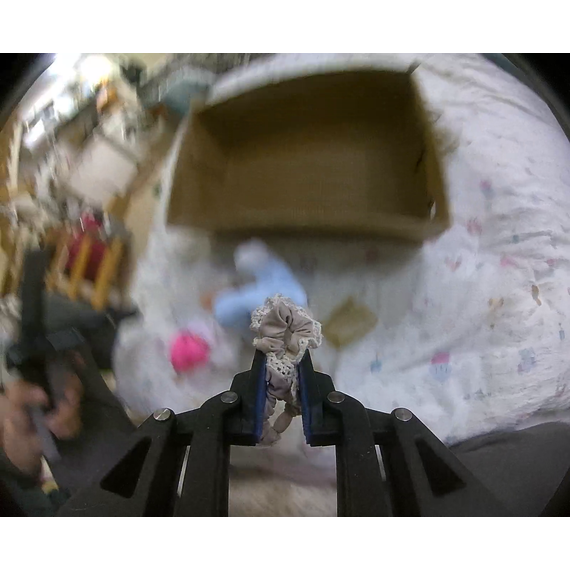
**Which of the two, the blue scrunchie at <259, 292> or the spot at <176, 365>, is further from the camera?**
The spot at <176, 365>, it's more distant.

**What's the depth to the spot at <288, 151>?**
That's 26.2 cm.

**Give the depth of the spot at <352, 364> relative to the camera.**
Looks like 18.1 cm.

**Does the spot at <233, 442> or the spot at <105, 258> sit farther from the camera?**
The spot at <105, 258> is the more distant one.

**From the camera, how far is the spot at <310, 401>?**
Its depth is about 7.5 cm.

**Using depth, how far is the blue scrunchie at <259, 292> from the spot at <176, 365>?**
My estimate is 13.9 cm.

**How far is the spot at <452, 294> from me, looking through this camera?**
I'd estimate 16.0 cm.

